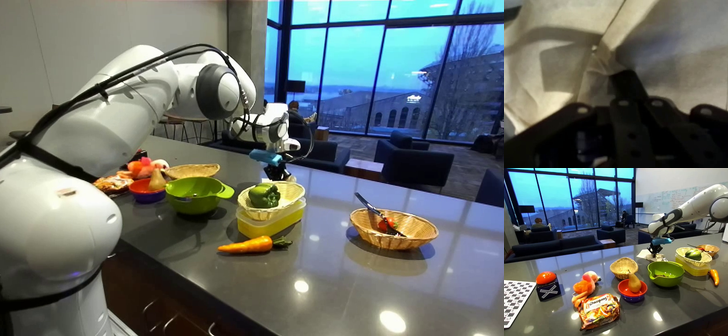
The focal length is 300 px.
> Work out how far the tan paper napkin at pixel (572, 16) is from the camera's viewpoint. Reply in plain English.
About 14.9 cm from the camera.
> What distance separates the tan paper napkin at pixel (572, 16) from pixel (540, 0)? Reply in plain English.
I'd say 1.8 cm.
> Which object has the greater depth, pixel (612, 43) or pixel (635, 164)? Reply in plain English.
The more distant is pixel (612, 43).
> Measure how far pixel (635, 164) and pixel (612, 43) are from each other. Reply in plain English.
Roughly 8.3 cm in a straight line.
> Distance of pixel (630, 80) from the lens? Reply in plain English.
Maybe 15.6 cm.
